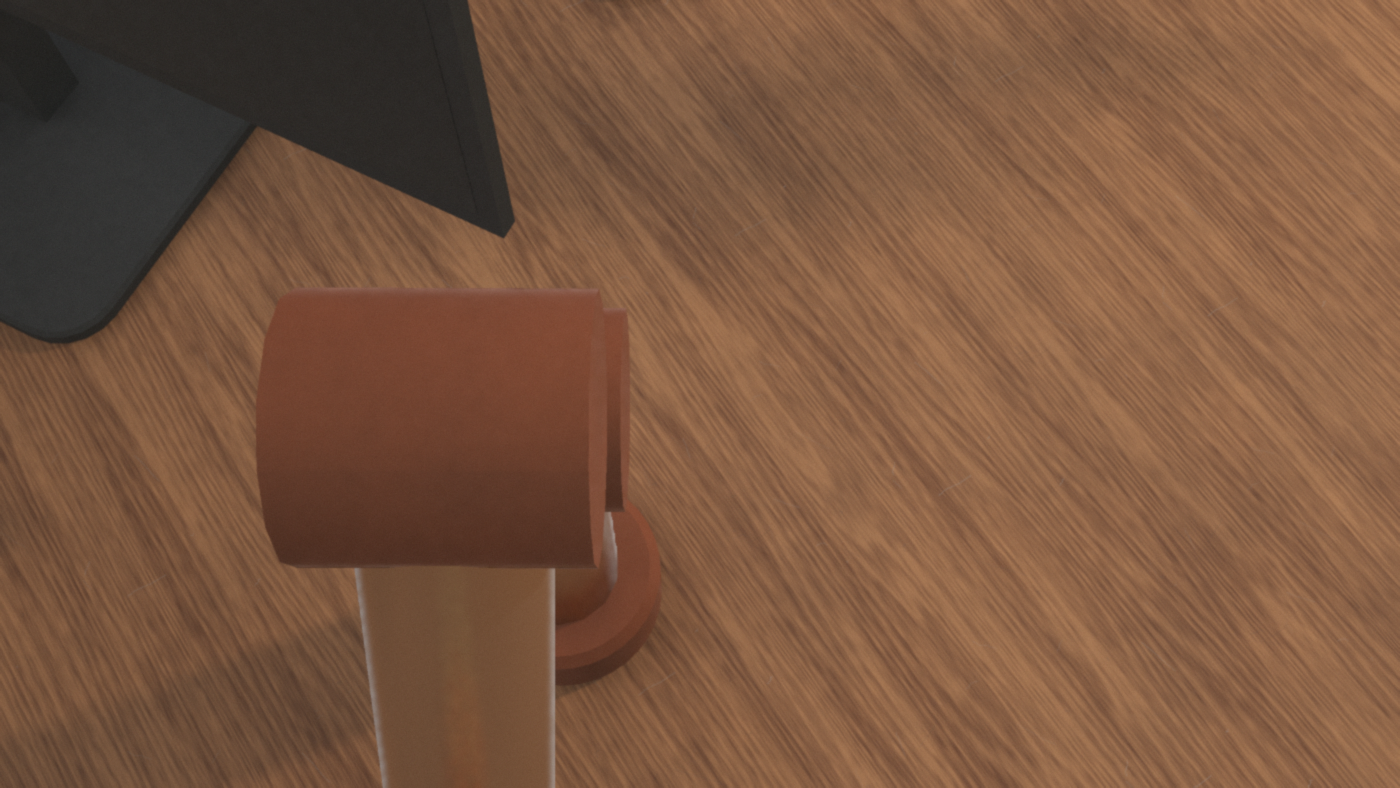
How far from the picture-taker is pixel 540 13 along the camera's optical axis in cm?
73.0

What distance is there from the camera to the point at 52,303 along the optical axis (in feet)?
2.148

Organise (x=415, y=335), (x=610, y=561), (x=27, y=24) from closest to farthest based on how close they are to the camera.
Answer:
(x=415, y=335) < (x=610, y=561) < (x=27, y=24)

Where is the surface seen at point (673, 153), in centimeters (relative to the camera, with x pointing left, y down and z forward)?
(1.2, -11.2, 69.8)

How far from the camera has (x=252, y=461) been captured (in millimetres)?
636

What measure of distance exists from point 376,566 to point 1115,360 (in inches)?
16.72

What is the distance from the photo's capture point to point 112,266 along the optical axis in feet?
2.172

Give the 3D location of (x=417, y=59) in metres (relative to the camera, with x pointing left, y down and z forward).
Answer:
(0.085, -0.100, 0.449)

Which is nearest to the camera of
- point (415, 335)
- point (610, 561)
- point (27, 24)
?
point (415, 335)

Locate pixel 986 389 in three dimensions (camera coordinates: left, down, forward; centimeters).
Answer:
(-12.4, -0.2, 65.0)

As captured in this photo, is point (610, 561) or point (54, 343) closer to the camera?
point (610, 561)

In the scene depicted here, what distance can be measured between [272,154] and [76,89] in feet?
0.318

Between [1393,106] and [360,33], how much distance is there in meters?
0.502

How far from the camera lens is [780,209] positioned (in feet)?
2.252

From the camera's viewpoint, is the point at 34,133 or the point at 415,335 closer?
the point at 415,335

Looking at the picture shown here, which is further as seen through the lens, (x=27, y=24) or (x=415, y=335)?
(x=27, y=24)

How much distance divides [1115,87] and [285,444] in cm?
53.0

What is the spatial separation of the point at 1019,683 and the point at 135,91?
18.81 inches

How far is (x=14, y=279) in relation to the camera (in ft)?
2.163

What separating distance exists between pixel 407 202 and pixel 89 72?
16.6cm

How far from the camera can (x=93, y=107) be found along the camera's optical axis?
0.696m

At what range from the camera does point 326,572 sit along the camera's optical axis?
0.616 meters

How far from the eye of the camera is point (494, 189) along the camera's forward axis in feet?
1.656
